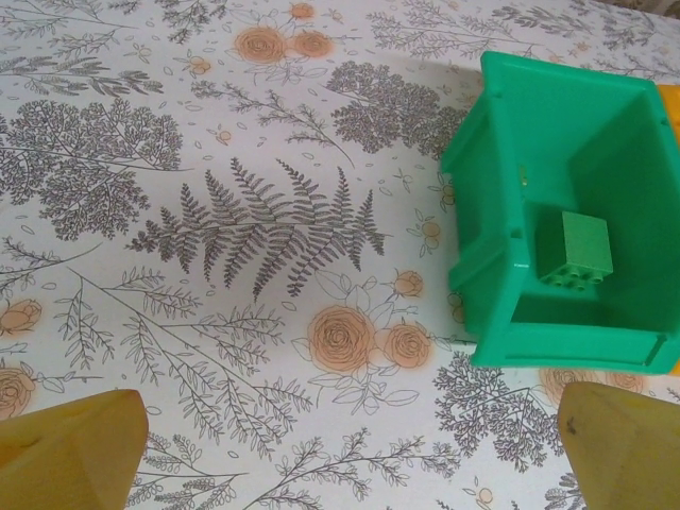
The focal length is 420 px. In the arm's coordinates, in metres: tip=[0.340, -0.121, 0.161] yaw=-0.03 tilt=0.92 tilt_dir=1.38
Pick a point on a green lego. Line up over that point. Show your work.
Green lego: at (578, 251)
Spot straight below the gripper: (296, 434)
Gap right in the picture ≈ 0.169 m
Gap up in the picture ≈ 0.104 m
Picture right, in the arm's axes = (cos(yaw), sin(yaw)) = (cos(-0.03), sin(-0.03)) = (1.000, -0.030)
Picture up, in the arm's axes = (-sin(yaw), cos(yaw)) = (0.030, 1.000)
Move = gap right × picture right + gap up × picture up = 0.169 × (1.000, -0.030) + 0.104 × (0.030, 1.000) = (0.172, 0.099) m
Goal = tip + move = (0.340, -0.121) + (0.172, 0.099) = (0.512, -0.022) m
Distance to move = √(0.172² + 0.099²) = 0.198 m
Lined up before moving (within 0.02 m)? 0.198 ≥ 0.02, so no
